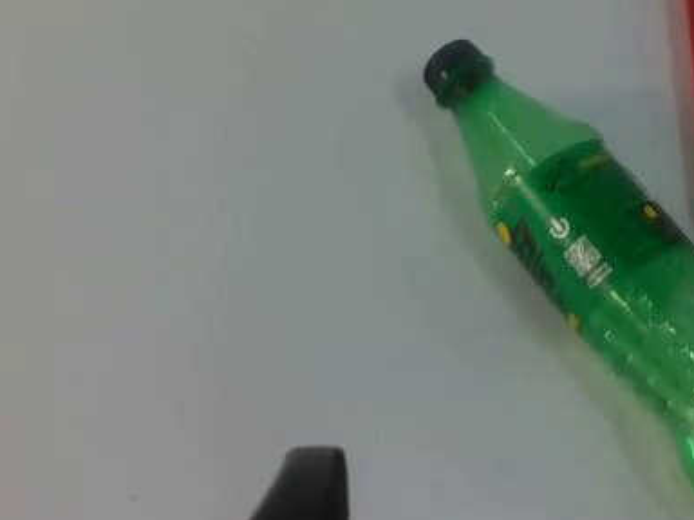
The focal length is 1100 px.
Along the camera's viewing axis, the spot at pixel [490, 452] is 17.1 in out.
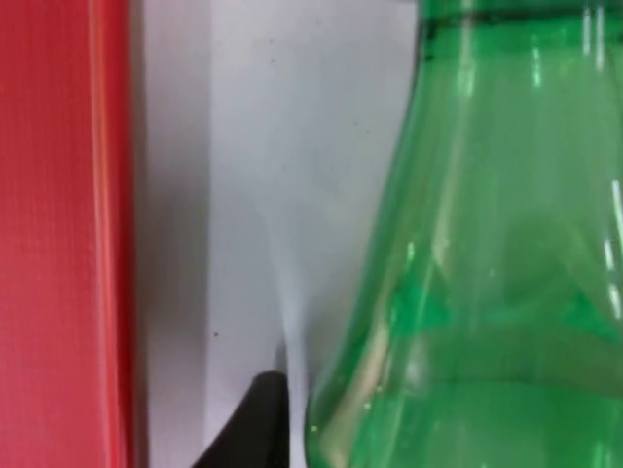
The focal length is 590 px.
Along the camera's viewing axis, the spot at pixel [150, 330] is 4.7 in out.
